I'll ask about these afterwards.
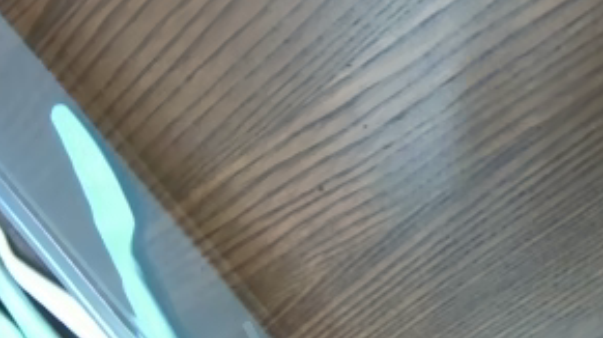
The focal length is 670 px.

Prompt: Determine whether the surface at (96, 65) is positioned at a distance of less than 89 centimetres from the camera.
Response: Yes.

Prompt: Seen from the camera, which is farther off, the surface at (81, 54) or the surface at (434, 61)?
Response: The surface at (81, 54).

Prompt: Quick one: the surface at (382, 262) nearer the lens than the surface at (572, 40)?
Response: No.

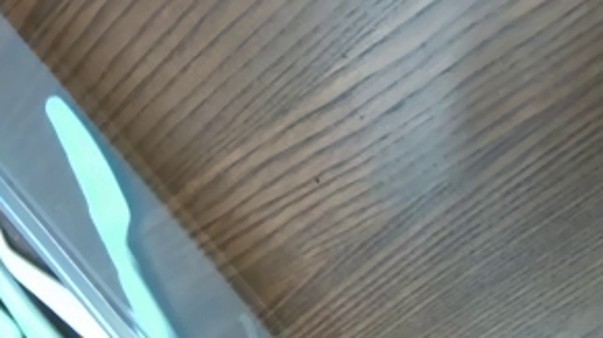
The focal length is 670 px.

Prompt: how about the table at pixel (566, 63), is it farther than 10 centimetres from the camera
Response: Yes.

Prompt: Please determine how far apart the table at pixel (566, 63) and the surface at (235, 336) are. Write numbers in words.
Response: Twenty-two centimetres.

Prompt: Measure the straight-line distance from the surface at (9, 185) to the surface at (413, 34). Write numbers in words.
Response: Eighteen centimetres.

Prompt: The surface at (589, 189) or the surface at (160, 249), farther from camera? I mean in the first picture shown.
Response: The surface at (160, 249).

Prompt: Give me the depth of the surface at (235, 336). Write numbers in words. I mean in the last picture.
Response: Thirty-six centimetres.

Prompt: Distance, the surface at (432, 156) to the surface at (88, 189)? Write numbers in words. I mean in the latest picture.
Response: Seventeen centimetres.

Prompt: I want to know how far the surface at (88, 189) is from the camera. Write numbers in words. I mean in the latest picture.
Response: Thirty-six centimetres.

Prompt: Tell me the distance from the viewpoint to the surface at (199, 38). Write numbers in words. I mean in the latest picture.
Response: Thirty-three centimetres.

